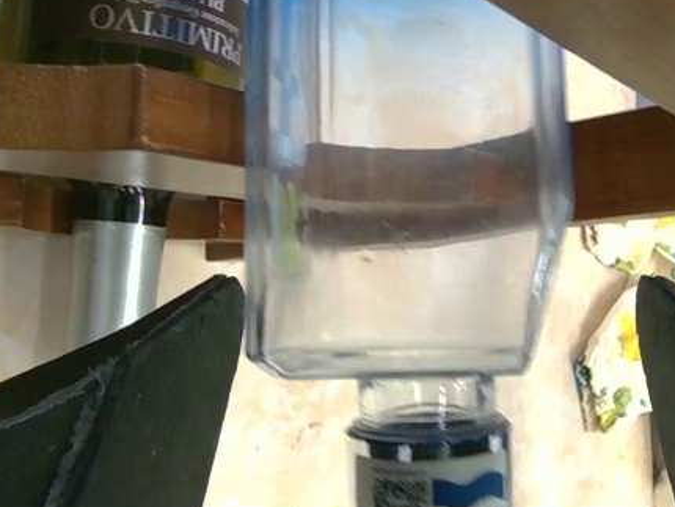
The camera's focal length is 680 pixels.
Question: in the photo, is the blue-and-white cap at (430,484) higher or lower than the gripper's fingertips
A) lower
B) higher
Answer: A) lower

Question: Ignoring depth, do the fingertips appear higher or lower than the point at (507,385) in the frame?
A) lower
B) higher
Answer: B) higher

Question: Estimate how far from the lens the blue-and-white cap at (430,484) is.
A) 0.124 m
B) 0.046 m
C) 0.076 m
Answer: A) 0.124 m

